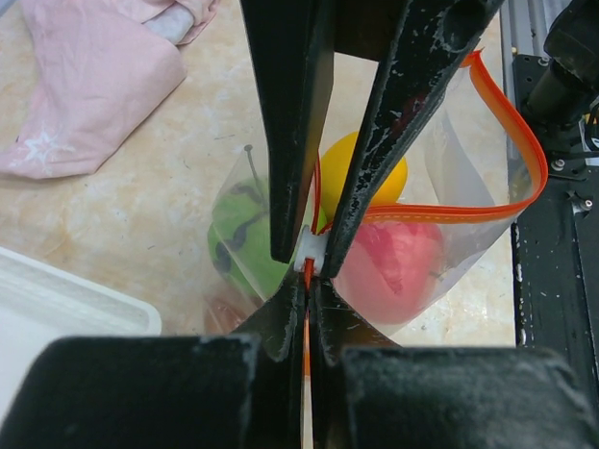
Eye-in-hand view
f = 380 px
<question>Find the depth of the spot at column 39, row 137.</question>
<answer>It's about 0.404 m away.</answer>
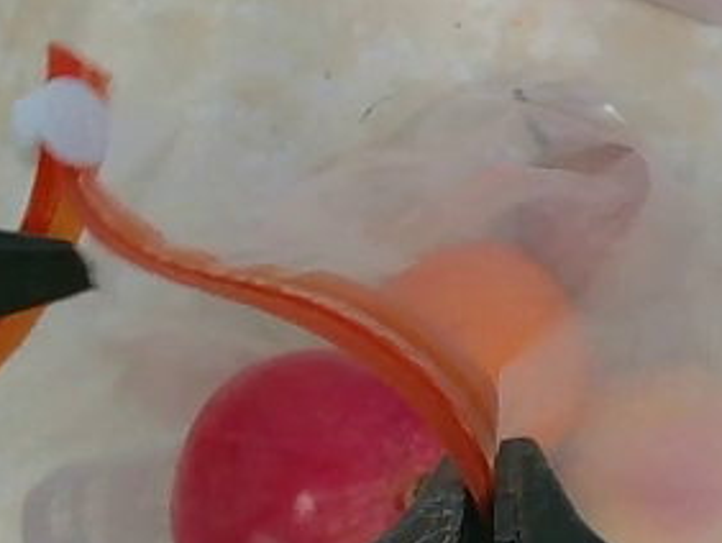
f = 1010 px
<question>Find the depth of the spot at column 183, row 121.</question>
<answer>It's about 0.406 m away.</answer>
